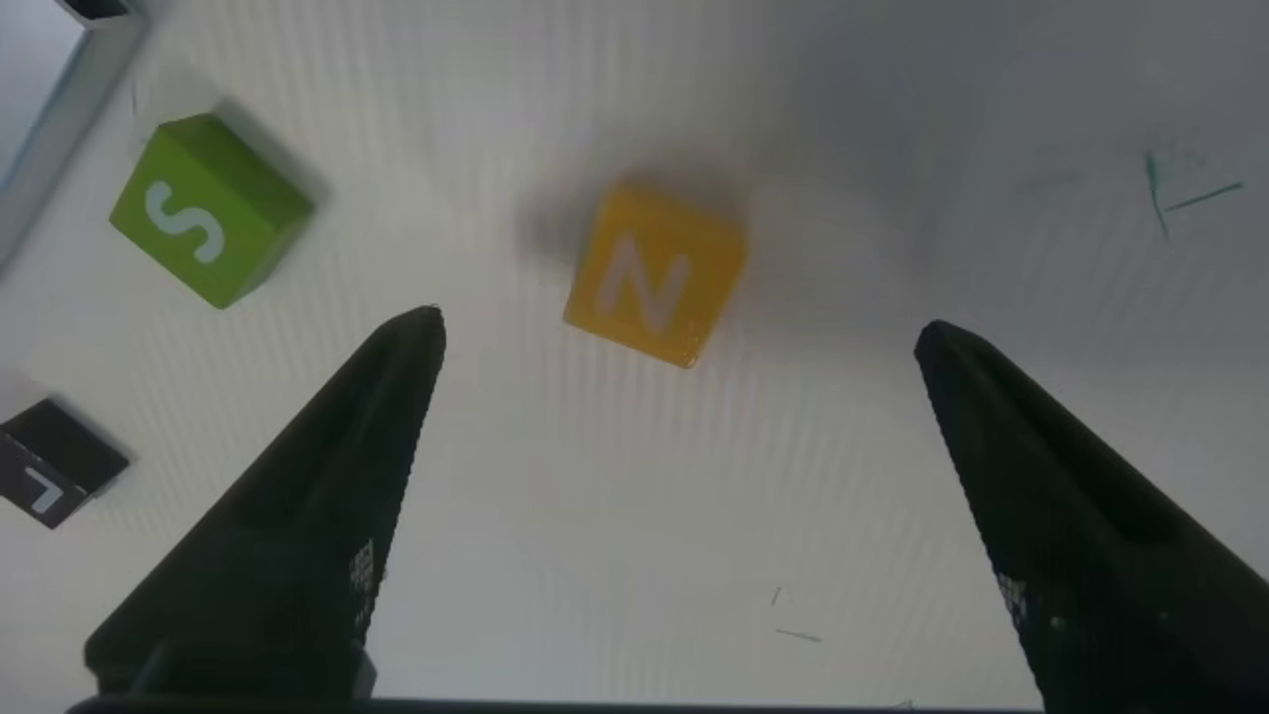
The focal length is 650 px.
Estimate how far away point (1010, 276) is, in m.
0.13
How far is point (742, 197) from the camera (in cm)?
13.1
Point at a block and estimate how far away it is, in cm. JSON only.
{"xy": [209, 211], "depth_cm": 13.2}
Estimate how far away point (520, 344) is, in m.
0.16
